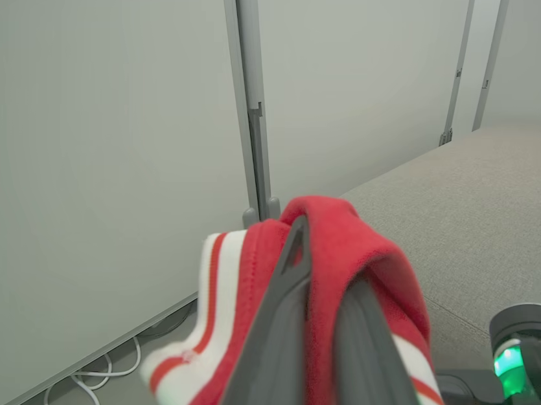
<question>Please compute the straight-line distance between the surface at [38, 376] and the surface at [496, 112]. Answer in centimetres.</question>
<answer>166.1 centimetres</answer>
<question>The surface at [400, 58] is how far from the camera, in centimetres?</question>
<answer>99.0 centimetres</answer>
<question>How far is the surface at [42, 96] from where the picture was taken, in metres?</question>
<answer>0.510 metres</answer>
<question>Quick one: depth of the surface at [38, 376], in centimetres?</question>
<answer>64.4 centimetres</answer>
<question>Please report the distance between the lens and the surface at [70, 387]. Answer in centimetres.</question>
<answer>71.7 centimetres</answer>
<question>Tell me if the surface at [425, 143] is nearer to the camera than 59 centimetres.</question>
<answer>no</answer>
